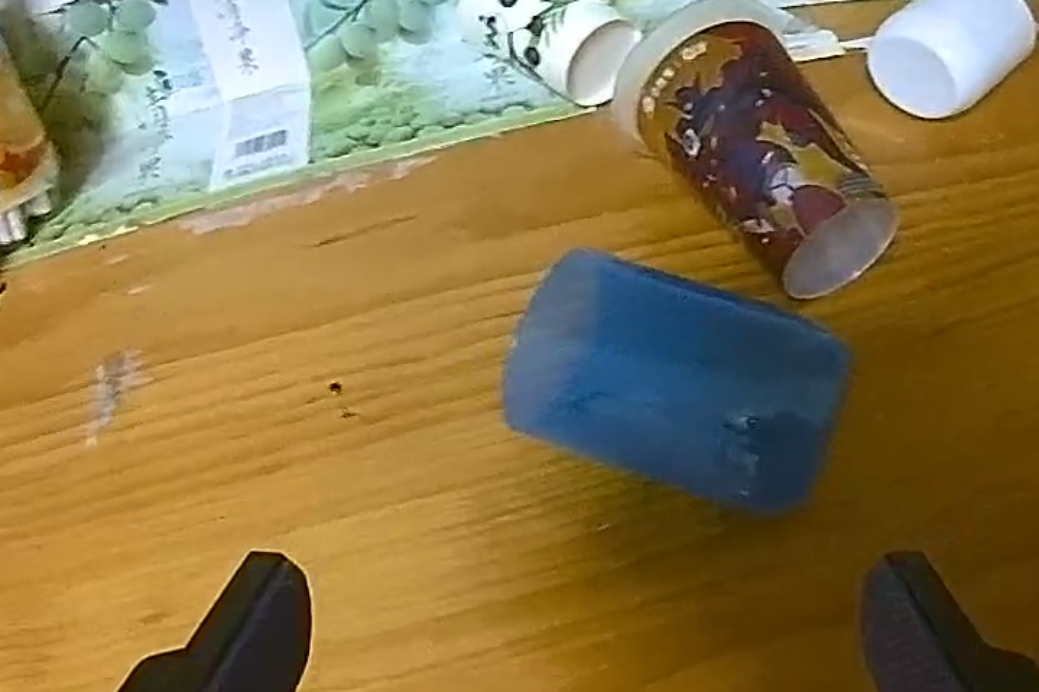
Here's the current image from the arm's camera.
How broad is the blue plastic cup at [674, 380], in cm? Leave out the unit.
6
How broad is the cartoon-printed cup at [714, 94], in cm? Leave out the unit.
6
Ignoring perspective, which is bigger, the cartoon-printed cup at [714, 94] or the blue plastic cup at [674, 380]?
cartoon-printed cup
I'm trying to tell which is farther from the camera, the blue plastic cup at [674, 380] or the cartoon-printed cup at [714, 94].
cartoon-printed cup
